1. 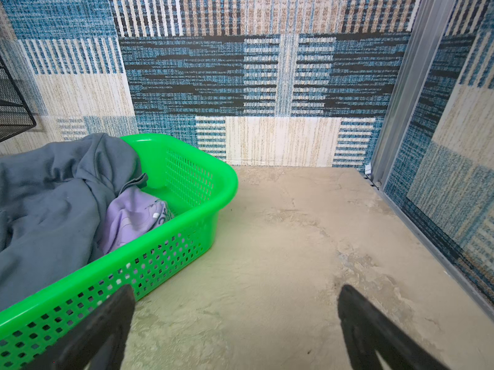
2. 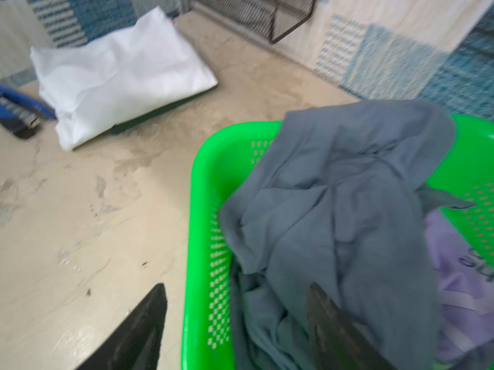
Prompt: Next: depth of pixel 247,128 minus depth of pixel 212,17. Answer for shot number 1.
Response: 3.6 in

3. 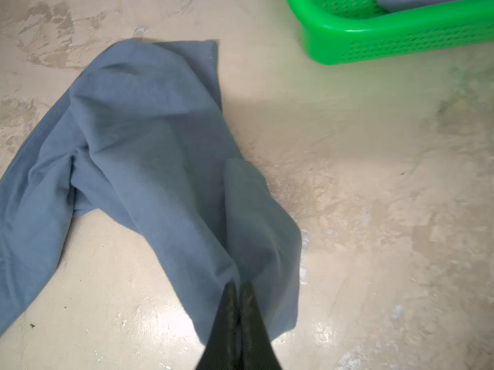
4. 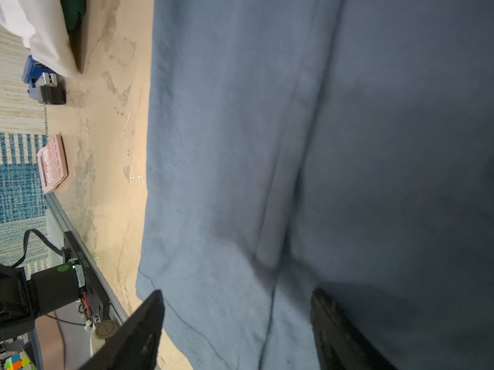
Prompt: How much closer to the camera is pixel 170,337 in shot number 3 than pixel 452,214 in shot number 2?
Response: 2.0 in

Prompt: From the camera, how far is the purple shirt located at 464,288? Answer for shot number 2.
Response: 7.8 in

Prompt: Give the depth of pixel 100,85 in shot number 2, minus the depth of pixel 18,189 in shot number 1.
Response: 2.4 in

